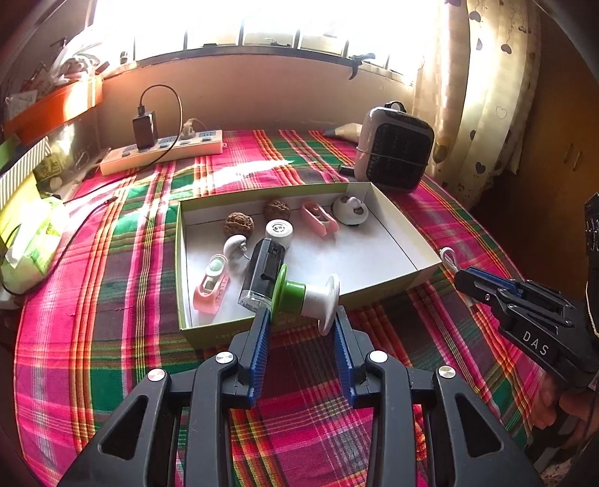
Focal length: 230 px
Prompt: Order the point at (487,237) and the point at (203,285) by distance to the camera: which is closest? Answer in a sentence.
Response: That would be the point at (203,285).

Prompt: Which is farther from the spot the photo was taken from, the point at (415,109) or the point at (280,430)? Answer in a sentence.
Response: The point at (415,109) sits farther back.

Prompt: closer one? the point at (397,331) / the point at (145,370)
Answer in a sentence.
Response: The point at (145,370) is closer to the camera.

